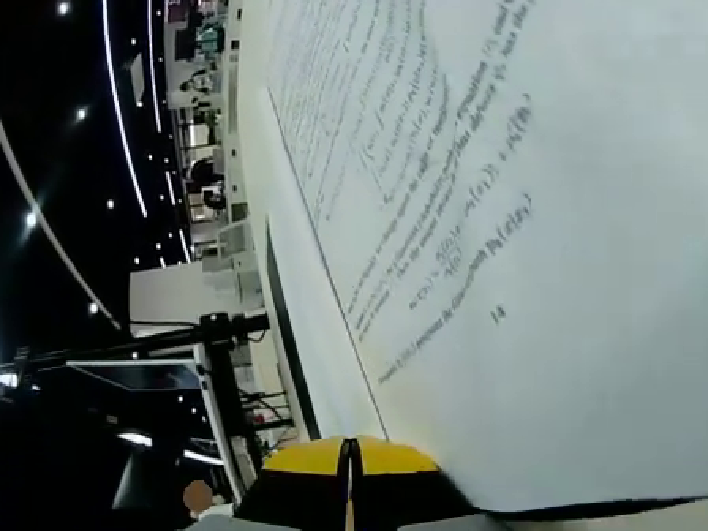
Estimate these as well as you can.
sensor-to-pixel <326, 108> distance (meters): 0.11
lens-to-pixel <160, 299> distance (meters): 3.97
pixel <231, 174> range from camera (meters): 2.49
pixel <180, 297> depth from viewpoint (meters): 3.99
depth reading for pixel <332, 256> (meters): 0.14
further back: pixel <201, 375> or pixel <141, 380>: pixel <141, 380>
